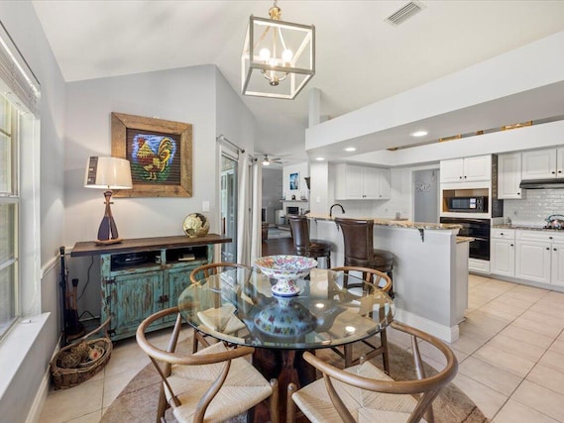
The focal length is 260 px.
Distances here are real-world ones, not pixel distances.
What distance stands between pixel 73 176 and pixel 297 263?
7.45 feet

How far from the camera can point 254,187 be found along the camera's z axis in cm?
515

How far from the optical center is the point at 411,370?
2.09 m

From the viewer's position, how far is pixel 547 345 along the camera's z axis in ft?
8.31

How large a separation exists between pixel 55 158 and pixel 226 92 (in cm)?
223

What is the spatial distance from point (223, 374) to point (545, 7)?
335 centimetres

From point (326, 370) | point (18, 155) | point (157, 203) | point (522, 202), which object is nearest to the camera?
point (326, 370)

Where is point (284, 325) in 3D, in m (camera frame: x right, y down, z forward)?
(0.01, 0.57, 1.33)

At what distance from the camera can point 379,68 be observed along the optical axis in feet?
10.4

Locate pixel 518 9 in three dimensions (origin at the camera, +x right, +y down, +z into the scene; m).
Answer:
(1.85, -1.59, 2.18)

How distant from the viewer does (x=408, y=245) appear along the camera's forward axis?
2943 mm

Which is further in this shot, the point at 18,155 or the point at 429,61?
the point at 429,61

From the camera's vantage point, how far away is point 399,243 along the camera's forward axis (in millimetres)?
3030

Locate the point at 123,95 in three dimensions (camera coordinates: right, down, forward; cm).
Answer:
(-163, -119, 264)

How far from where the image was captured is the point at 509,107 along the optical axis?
2.20m

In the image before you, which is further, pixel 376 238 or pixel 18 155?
pixel 376 238

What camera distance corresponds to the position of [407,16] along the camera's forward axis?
2.33m

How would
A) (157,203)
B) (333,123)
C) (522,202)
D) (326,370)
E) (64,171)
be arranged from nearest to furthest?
(326,370), (64,171), (157,203), (333,123), (522,202)

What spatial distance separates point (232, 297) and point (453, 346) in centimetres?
214

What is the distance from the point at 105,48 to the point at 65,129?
85 cm

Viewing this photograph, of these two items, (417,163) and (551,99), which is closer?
(551,99)

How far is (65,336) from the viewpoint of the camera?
2.04 m

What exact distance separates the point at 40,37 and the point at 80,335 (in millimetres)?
2186
